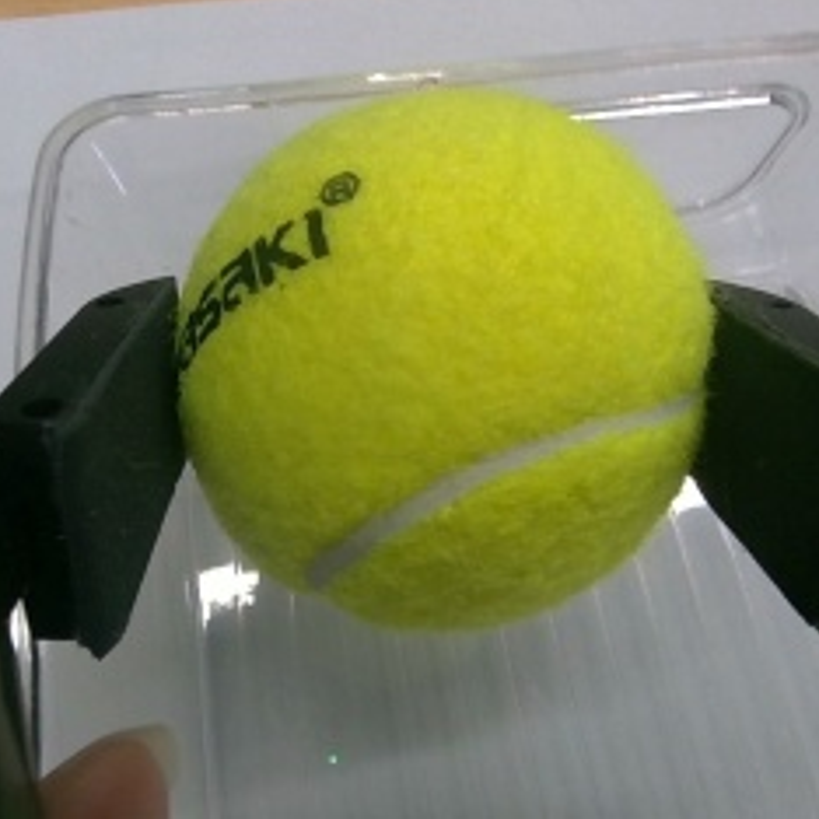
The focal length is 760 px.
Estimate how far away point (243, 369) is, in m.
0.070
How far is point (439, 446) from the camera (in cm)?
6.4
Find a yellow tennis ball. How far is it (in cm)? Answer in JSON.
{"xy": [439, 348], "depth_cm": 6.3}
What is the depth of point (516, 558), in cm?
7.0
